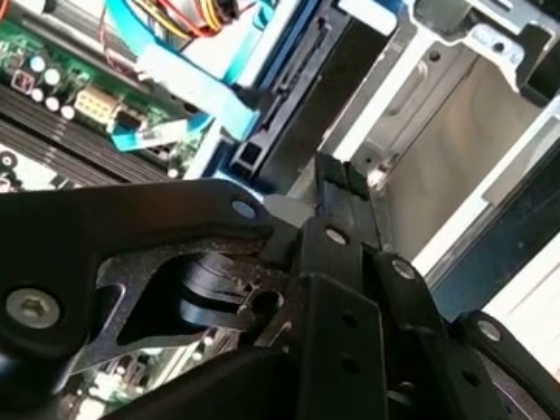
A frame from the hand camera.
1. Give me the depth of the surface at (24, 242). Give it in inches. No need to be exact.
roughly 3 in
2. Depth of the surface at (459, 217) from the viewer? Give it in inches. No need to be exact.
roughly 8 in
3. Now determine: the surface at (84, 253) or the surface at (435, 146), which is farther from the camera?
the surface at (435, 146)
4. Give the 3D distance separating the surface at (459, 217) and the surface at (343, 327). Give it in inches. No need to be exact.
roughly 4 in
5. Estimate depth: the surface at (20, 64). Give it in inches. No need to be exact.
roughly 13 in
6. What is the distance between the camera and the surface at (343, 327)? Give it in inches. No need to be exact.
roughly 4 in
7. Guess how far the surface at (494, 132) is from the lens. Give it in inches. No need to be exact.
roughly 9 in
